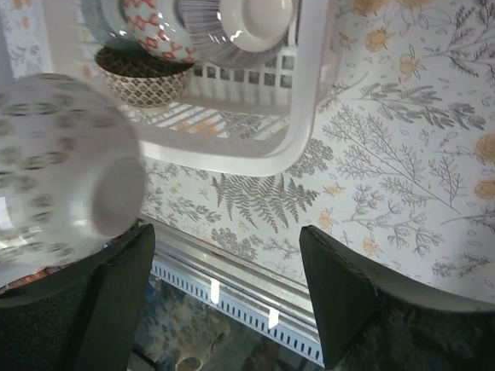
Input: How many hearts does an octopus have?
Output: Three hearts
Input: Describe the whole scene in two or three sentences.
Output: A white plastic rack holding bowls or similar dishes sits on a pale surface printed with leaves and flowers. Two dark gripper fingers reach in from the bottom, and a blurry white object with dark marks is close to the camera on the left. Below the patterned surface is a metallic-looking edge with a dark, glossy area beyond it.
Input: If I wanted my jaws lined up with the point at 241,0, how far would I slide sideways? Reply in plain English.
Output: For the point at 241,0: 12 mm to the right.
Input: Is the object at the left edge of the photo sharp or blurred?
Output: It is blurred, with its dark markings smeared sideways.
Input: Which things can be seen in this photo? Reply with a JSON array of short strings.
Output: ["white plastic rack", "bowls or dishes", "floral patterned surface", "dark gripper fingers", "blurry white object with dark marks", "metallic-looking edge", "dark glossy area"]
